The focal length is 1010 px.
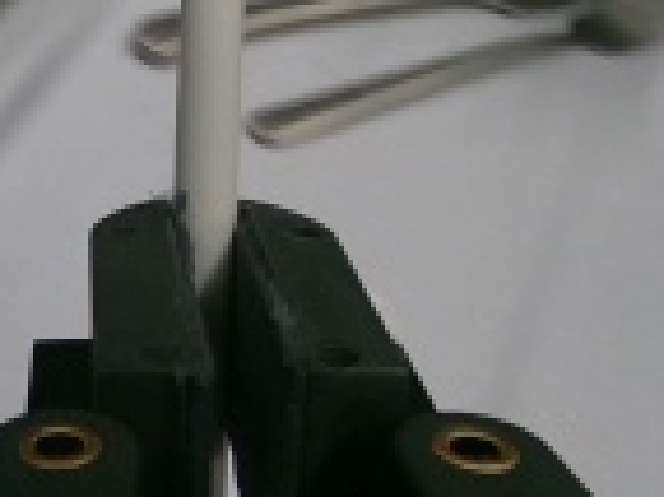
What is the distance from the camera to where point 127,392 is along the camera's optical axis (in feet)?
0.248

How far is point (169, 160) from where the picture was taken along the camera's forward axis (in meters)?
0.287

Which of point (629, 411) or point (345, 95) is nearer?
point (629, 411)

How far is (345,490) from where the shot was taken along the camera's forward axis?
7.9 centimetres

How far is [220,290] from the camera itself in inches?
3.97

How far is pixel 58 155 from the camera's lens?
0.277 metres

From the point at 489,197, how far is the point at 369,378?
23.6cm

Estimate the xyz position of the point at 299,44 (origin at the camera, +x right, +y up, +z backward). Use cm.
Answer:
(-1.2, 6.7, -33.3)

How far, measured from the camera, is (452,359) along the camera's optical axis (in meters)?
0.268

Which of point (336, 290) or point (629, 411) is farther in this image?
point (629, 411)

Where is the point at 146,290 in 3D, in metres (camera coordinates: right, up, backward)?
(-0.016, -0.004, -0.088)

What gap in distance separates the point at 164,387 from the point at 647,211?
0.874ft

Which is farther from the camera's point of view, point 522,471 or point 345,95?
point 345,95

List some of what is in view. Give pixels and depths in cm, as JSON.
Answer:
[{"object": "fork", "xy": [434, 71], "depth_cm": 33.6}]

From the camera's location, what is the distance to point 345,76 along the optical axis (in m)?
0.328

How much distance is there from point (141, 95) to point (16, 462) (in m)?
0.246

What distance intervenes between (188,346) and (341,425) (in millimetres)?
13

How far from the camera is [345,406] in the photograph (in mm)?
78
